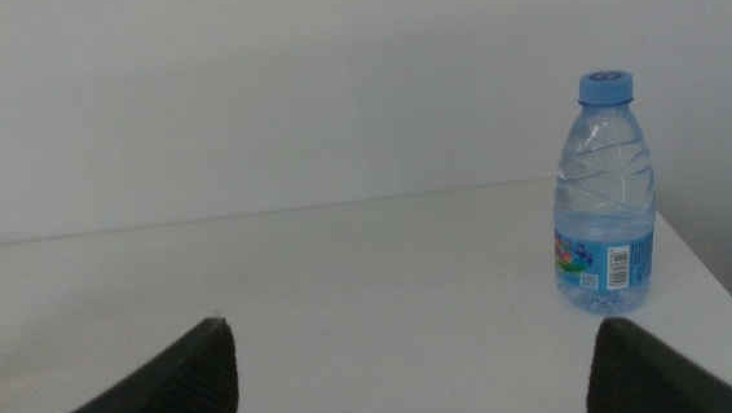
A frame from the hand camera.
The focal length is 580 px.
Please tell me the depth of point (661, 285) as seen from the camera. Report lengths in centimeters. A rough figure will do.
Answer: 43 centimeters.
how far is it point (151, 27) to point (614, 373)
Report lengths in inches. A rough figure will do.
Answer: 23 inches.
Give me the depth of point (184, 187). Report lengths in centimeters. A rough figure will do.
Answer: 67 centimeters.
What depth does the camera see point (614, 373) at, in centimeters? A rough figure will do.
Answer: 11 centimeters.
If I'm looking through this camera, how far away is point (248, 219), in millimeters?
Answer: 655 millimeters.
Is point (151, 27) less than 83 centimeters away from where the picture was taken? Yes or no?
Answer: Yes.
